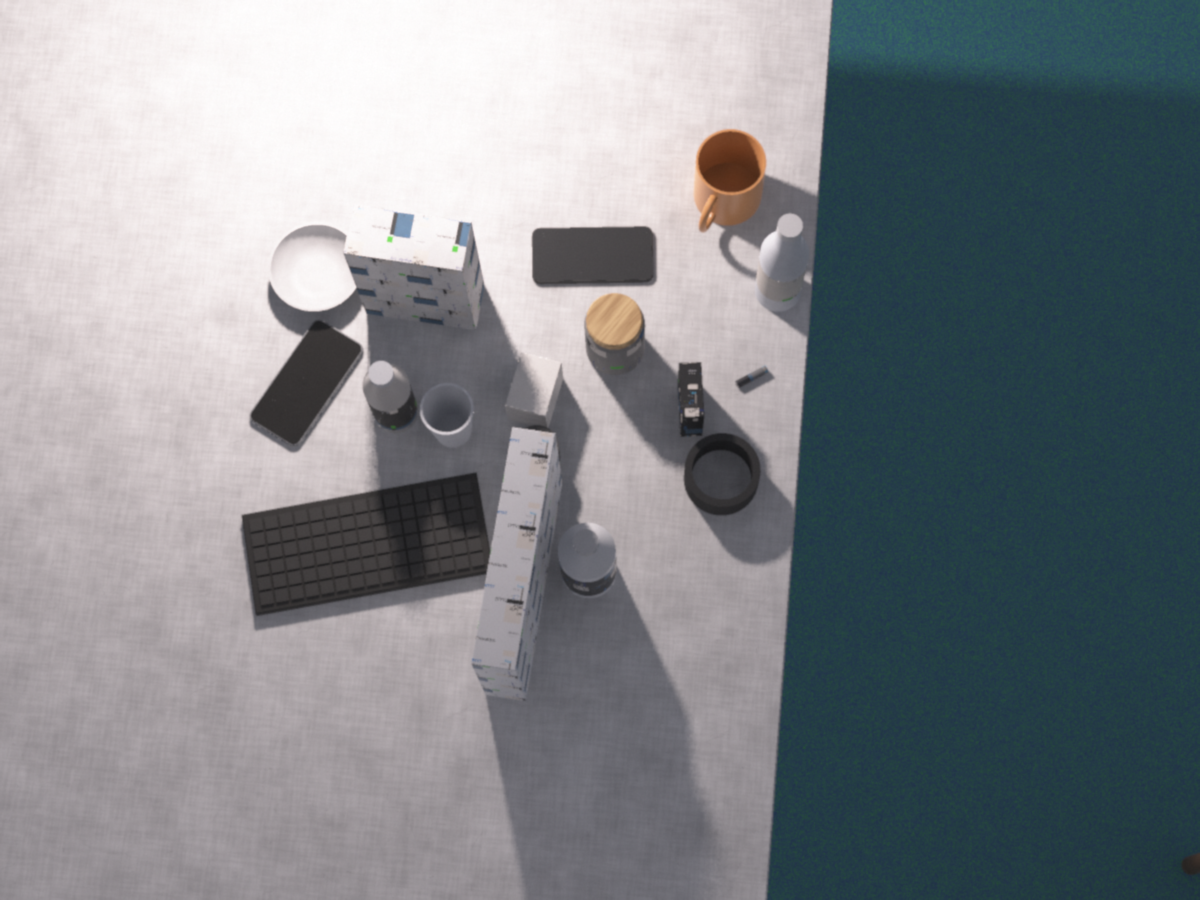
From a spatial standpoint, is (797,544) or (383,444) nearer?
(383,444)

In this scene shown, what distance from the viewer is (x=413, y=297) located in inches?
104.99

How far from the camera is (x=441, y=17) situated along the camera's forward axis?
2873 millimetres

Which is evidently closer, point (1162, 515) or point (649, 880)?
point (649, 880)

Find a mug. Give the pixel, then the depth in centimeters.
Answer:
(728,178), 280.1 centimeters

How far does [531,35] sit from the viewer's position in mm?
2864

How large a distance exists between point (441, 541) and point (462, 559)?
1.39 inches

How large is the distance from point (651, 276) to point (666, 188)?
12.7cm

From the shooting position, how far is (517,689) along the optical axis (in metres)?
2.54

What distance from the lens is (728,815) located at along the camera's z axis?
2.59 meters

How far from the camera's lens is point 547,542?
2601mm

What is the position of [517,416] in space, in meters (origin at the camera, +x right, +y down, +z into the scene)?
(-0.104, -0.042, 2.696)

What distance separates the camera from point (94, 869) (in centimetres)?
258.6

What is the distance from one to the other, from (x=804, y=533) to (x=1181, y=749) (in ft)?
2.16

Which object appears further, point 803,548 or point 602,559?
point 803,548

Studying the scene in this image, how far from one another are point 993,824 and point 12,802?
145.6 cm

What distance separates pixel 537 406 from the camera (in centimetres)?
266.0

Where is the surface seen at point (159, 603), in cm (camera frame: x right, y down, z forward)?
(-55.2, 19.2, 267.0)
